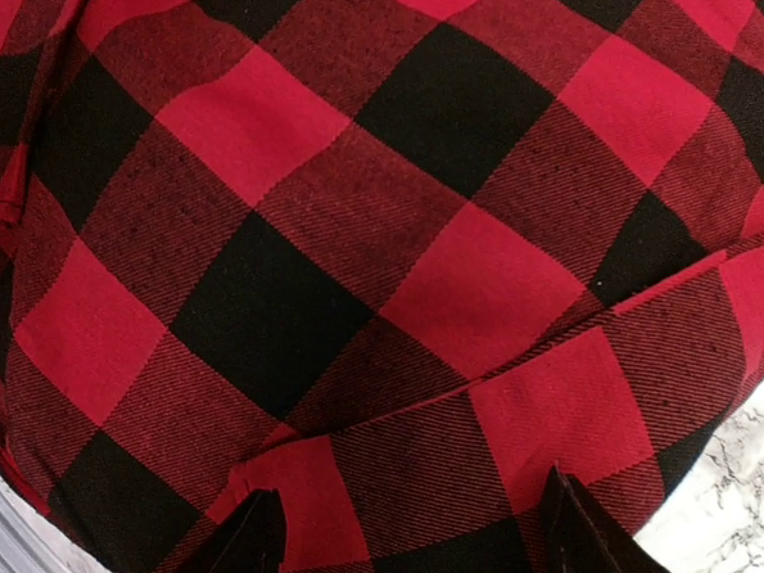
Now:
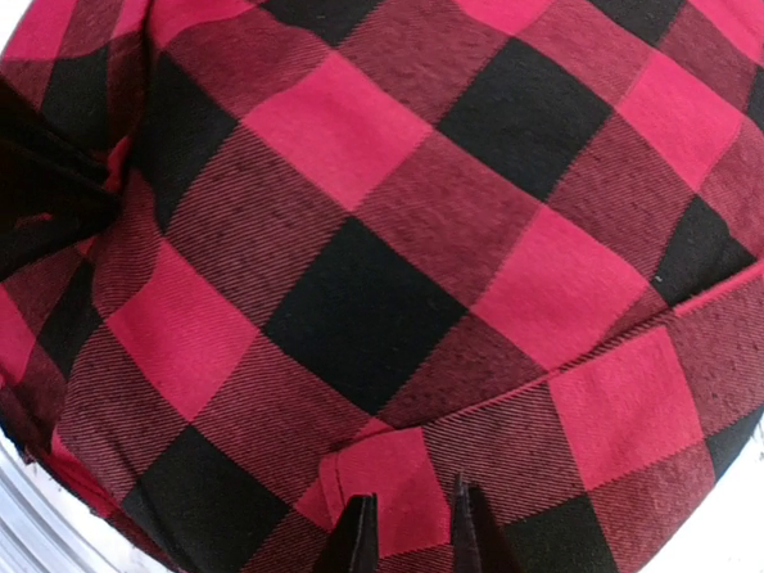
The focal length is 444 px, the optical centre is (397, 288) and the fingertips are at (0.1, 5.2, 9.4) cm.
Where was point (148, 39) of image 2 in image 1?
[76, 35]
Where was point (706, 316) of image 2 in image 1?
[651, 314]
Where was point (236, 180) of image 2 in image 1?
[150, 176]
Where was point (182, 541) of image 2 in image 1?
[101, 540]
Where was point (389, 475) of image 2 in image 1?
[298, 486]
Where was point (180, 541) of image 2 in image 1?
[98, 539]
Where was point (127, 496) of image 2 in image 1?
[49, 497]
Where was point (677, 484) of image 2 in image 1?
[621, 509]
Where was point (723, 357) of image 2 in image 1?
[674, 360]
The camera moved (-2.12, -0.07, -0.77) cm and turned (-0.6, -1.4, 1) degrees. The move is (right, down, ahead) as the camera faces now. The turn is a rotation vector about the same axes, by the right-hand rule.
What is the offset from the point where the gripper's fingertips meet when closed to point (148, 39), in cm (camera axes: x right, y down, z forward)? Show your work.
Same point in image 1: (76, 35)
Lens distortion: too large to triangulate
Depth ≈ 11.1 cm
Right of the camera ≈ -8.0 cm
Down from the camera ≈ -8.0 cm
From the fingertips = (right, down, depth) - fingertips = (-8.0, -8.0, 11.1) - (0.1, 5.2, 9.4) = (-8.1, -13.2, 1.7) cm
Would closing now pinch that exact spot? no
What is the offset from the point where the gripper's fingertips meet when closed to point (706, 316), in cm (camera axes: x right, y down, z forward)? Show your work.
Same point in image 1: (651, 314)
Lens distortion: too large to triangulate
Depth ≈ 11.1 cm
Right of the camera ≈ 9.3 cm
Down from the camera ≈ 0.8 cm
From the fingertips = (right, down, depth) - fingertips = (9.3, 0.8, 11.1) - (0.1, 5.2, 9.4) = (9.2, -4.4, 1.7) cm
Would closing now pinch that exact spot? no
